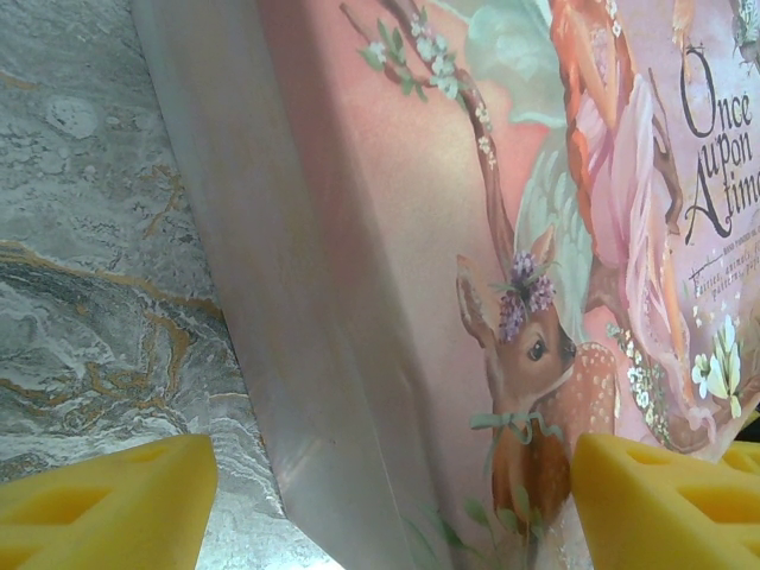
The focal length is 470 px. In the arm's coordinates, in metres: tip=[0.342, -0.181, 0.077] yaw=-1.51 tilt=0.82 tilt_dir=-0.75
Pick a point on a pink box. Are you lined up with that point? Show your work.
Pink box: pixel (479, 216)
Going straight down, the gripper lands at: (392, 461)
Offset right in the image ≈ 0.000 m
Offset up in the image ≈ 0.045 m
Image right, in the arm's axes = (cos(yaw), sin(yaw)) = (cos(-1.51), sin(-1.51)) = (0.061, -0.998)
Image up, in the arm's axes = (-sin(yaw), cos(yaw)) = (0.998, 0.061)
Move = offset right × image right + offset up × image up = 0.000 × (0.061, -0.998) + 0.045 × (0.998, 0.061) = (0.045, 0.003) m
Target = tip + move = (0.342, -0.181) + (0.045, 0.003) = (0.387, -0.178) m
Length of the move = √(0.045² + 0.003²) = 0.045 m
Lined up (within 0.02 m)? 0.045 ≥ 0.02, so no
